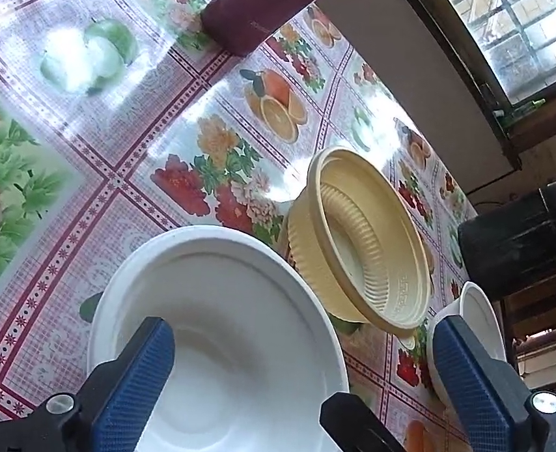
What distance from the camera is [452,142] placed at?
133.4 cm

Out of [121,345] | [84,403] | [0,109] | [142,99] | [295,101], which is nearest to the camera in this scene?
[84,403]

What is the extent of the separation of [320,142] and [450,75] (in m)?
1.018

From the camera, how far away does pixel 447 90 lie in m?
1.194

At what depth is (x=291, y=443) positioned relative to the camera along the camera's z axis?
0.170 meters

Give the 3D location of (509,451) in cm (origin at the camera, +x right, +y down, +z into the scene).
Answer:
(4.7, 4.7, 6.3)

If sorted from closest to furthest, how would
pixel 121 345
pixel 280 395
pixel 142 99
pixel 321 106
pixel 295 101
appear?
pixel 121 345 → pixel 280 395 → pixel 142 99 → pixel 295 101 → pixel 321 106

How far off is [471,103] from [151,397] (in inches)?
54.71

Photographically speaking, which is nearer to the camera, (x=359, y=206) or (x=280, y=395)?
(x=280, y=395)

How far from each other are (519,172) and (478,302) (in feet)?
4.127

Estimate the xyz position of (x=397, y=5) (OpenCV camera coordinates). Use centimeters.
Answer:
(34.8, -65.5, 102.8)

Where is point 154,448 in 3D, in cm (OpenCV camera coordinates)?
(-5.4, 9.6, 14.9)

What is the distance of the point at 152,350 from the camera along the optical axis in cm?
10.3

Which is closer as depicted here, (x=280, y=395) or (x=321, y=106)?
(x=280, y=395)

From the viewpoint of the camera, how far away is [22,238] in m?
0.146

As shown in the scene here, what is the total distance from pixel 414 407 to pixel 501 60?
1469 millimetres

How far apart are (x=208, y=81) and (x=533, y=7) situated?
1.475 m

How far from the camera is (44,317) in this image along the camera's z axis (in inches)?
5.58

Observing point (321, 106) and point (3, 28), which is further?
point (321, 106)

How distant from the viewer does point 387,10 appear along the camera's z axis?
1.044m

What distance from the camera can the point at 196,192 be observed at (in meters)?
0.235

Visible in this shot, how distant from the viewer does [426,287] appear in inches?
12.01

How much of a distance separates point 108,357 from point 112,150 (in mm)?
122
